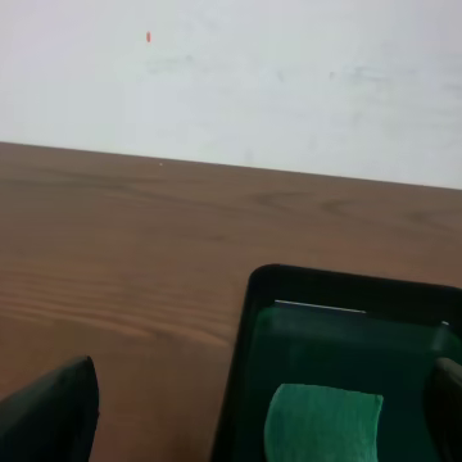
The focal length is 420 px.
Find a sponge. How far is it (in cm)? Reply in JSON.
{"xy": [324, 417], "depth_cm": 23.6}
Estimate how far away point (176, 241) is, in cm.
43.2
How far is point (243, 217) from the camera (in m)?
0.48
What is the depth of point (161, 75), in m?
0.55
